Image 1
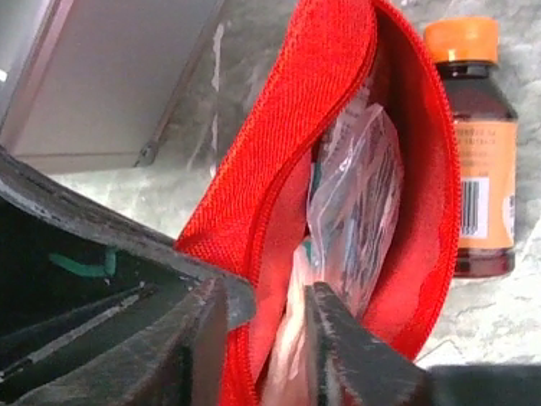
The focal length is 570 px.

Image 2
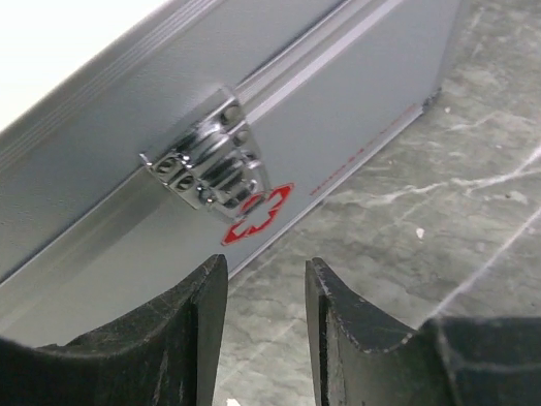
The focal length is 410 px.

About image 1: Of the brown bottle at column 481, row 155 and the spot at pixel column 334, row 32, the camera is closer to the spot at pixel column 334, row 32.
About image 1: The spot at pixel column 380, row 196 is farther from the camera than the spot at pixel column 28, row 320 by five centimetres.
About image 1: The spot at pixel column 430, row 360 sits twenty-six centimetres from the camera.
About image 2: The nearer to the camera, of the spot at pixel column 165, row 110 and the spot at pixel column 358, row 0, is the spot at pixel column 165, row 110.
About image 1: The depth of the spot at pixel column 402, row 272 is nineteen centimetres.
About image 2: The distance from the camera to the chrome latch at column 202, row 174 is eleven centimetres.
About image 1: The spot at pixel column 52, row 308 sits fourteen centimetres from the camera.
